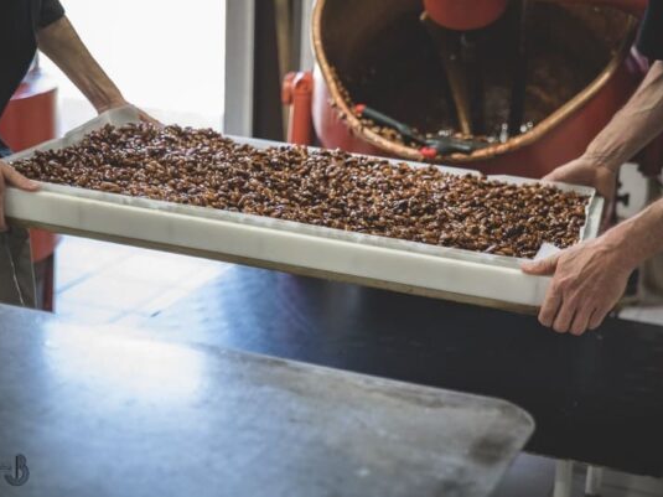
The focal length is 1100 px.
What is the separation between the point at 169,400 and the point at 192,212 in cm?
91

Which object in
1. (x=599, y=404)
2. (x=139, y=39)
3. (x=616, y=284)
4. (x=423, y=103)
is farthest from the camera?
(x=139, y=39)

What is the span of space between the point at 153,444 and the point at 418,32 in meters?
2.60

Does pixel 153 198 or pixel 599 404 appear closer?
pixel 153 198

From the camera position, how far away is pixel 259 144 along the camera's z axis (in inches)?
102

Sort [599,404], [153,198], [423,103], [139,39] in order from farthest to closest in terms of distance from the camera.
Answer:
[139,39] > [423,103] > [599,404] > [153,198]

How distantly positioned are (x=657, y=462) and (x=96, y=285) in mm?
2441

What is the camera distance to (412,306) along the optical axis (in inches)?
125

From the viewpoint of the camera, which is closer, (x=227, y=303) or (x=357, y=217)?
(x=357, y=217)

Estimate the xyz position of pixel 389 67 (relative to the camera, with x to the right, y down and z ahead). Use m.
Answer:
(0.19, -0.58, 3.53)

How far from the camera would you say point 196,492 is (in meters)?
1.05

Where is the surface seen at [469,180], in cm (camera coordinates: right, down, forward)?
(29, -15, 236)

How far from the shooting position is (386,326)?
9.79 feet

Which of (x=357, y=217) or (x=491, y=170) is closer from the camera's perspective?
(x=357, y=217)

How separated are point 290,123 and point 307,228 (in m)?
1.49

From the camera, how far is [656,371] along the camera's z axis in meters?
2.80

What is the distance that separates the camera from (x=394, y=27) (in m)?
3.50

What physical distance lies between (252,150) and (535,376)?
89 centimetres

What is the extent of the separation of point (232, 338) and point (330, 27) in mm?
1057

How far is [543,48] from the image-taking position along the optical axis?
3.48 meters

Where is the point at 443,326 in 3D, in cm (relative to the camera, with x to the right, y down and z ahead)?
(30, 21, 301)

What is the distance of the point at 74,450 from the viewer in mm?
1114

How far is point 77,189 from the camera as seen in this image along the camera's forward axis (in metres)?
2.17
